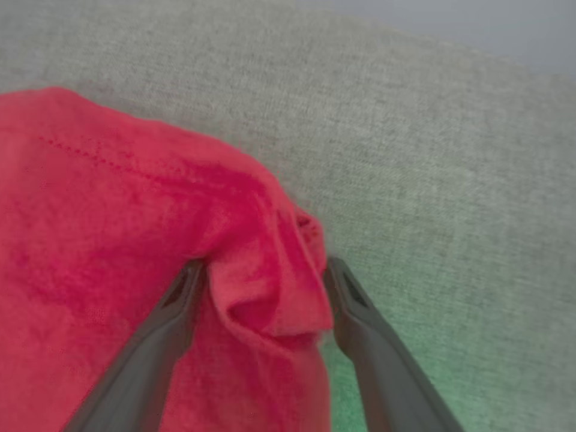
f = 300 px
(1) Measure how far the surface at (186,284) and the surface at (246,32) are from each other.
A: 16.2 centimeters B: 5.8 centimeters C: 9.7 centimeters
Solution: C: 9.7 centimeters
(2) What is the distance between the camera and the surface at (408,162)?
A: 6.0 centimeters B: 10.9 centimeters
Solution: B: 10.9 centimeters
(3) Estimate how far from the lens the surface at (186,284) is.
A: 12.2 centimeters B: 8.6 centimeters
Solution: B: 8.6 centimeters
(4) What's the straight distance from the surface at (158,67) over to the surface at (488,257)?
A: 27.0 centimeters B: 13.6 centimeters C: 6.9 centimeters
Solution: B: 13.6 centimeters
(5) Please tell me the depth of the surface at (411,80) as seen from the camera.
A: 11.5 centimeters B: 3.8 centimeters C: 7.9 centimeters D: 5.5 centimeters
Solution: A: 11.5 centimeters
(6) Could you estimate how far the surface at (501,295) is from the camera?
A: 7.1 centimeters B: 10.5 centimeters C: 15.5 centimeters D: 22.8 centimeters
Solution: B: 10.5 centimeters
(7) How distant is the surface at (501,295) from the surface at (411,80)?
A: 8.1 centimeters B: 15.1 centimeters
Solution: A: 8.1 centimeters
